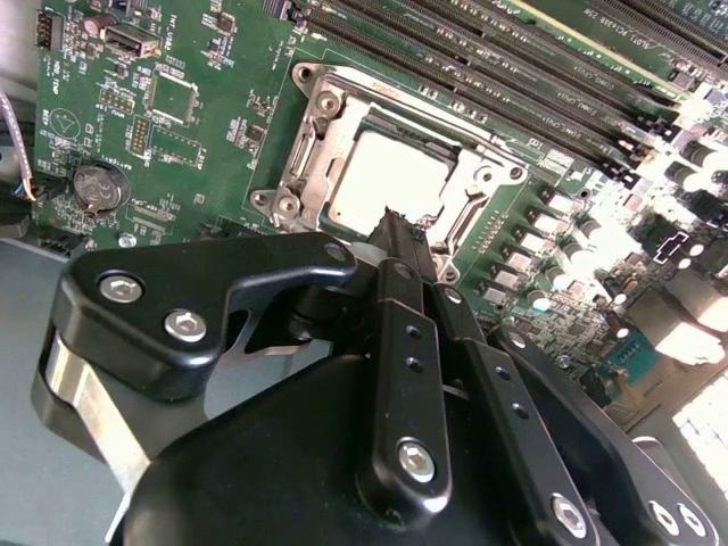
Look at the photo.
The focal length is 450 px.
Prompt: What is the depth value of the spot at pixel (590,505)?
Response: Roughly 8.9 cm.

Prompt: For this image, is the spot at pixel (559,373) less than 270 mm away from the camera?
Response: Yes.

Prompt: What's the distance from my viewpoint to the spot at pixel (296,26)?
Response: Roughly 16.2 cm.

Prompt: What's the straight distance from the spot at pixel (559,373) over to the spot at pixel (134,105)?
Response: Roughly 18.1 cm.

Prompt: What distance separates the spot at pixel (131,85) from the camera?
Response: Roughly 17.5 cm.

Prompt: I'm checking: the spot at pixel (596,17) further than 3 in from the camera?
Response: Yes.

